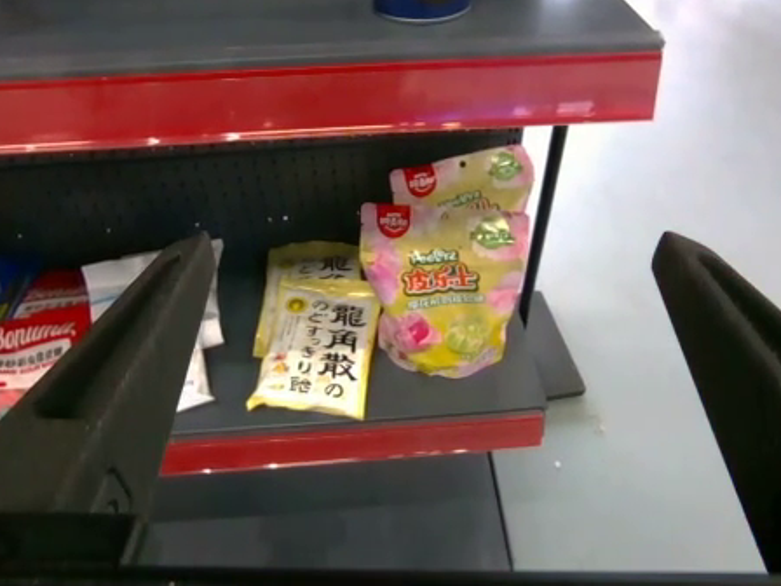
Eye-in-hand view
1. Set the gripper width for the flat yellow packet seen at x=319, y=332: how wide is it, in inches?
4.6
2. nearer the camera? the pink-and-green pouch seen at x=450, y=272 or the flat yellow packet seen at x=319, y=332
pink-and-green pouch
